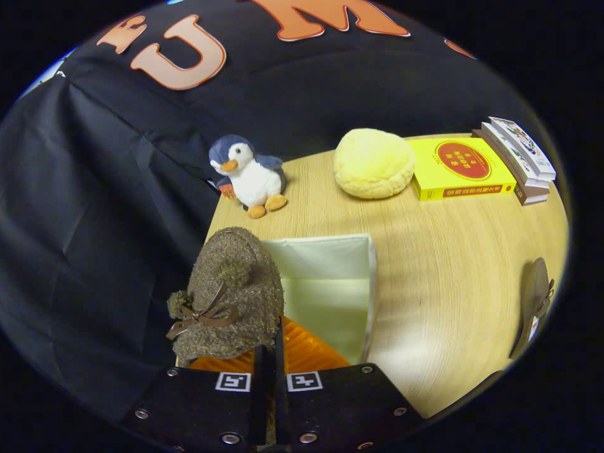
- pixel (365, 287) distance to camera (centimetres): 29.1
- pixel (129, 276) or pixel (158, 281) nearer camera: pixel (129, 276)
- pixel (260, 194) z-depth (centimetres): 45.1
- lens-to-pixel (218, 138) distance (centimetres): 63.8
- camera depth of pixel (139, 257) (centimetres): 58.2
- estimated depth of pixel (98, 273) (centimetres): 40.7
